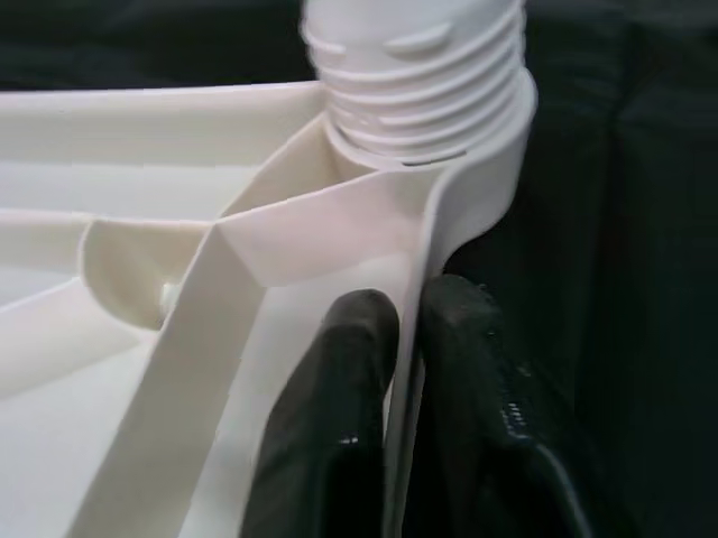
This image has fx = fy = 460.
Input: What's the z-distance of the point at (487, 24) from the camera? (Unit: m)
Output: Roughly 0.097 meters.
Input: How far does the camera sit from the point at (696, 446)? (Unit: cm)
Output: Estimated at 10.1 centimeters.
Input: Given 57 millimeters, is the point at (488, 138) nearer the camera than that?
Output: No.
